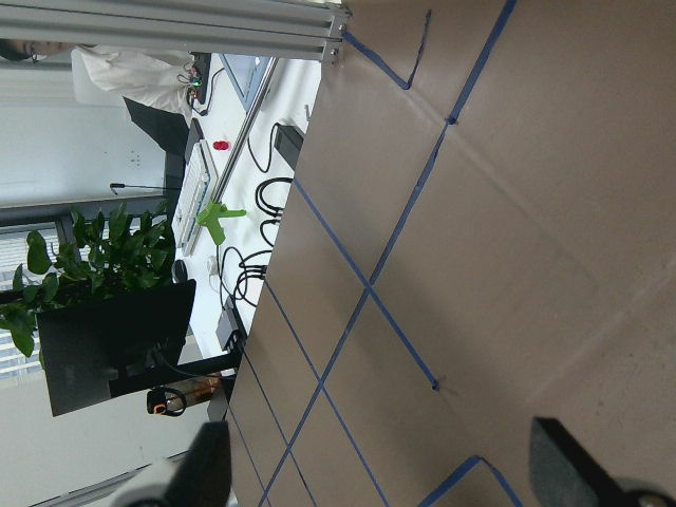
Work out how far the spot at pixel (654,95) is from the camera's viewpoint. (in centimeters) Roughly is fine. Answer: Around 33 cm.
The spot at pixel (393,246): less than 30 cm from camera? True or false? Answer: False
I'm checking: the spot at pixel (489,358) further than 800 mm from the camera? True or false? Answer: False
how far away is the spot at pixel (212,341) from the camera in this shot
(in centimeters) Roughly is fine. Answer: Roughly 150 cm from the viewpoint.
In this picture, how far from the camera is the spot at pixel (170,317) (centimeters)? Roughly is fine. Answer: Somewhere near 113 cm.
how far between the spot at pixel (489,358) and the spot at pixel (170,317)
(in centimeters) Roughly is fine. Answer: Straight line: 84 cm.
